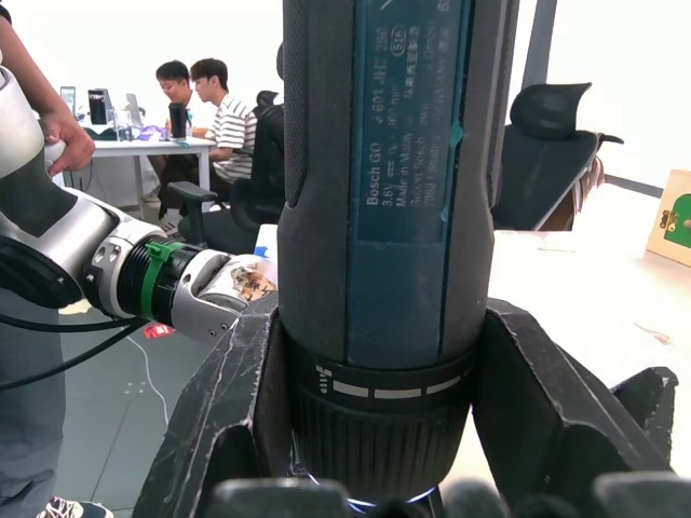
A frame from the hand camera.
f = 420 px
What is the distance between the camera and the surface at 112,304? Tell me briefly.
Depth: 26 cm.
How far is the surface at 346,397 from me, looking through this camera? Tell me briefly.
7 cm or so.
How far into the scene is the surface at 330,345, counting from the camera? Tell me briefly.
7 cm.
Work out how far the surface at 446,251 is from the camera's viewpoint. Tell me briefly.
Approximately 6 cm.
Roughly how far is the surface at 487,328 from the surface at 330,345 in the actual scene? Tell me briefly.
approx 3 cm
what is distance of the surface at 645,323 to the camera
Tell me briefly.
43 cm or so.
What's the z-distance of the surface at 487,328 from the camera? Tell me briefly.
Around 8 cm.
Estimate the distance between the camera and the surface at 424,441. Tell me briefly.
8 cm or so.
